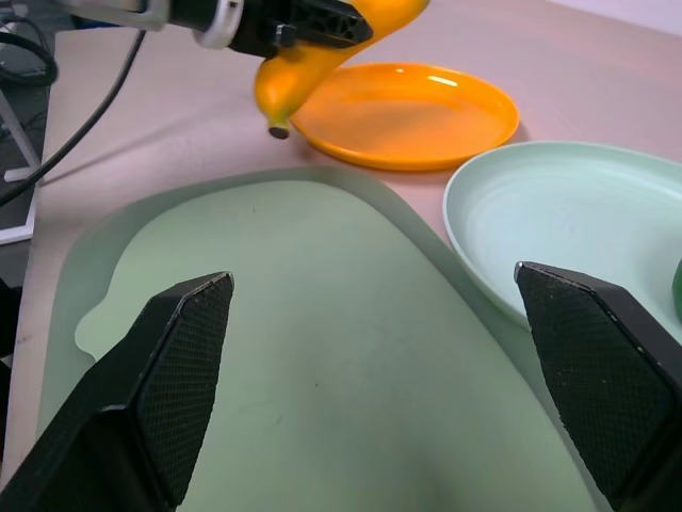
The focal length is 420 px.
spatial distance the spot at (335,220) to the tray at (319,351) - 9.8 cm
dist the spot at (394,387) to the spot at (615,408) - 12.3 cm
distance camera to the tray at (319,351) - 19.9 cm
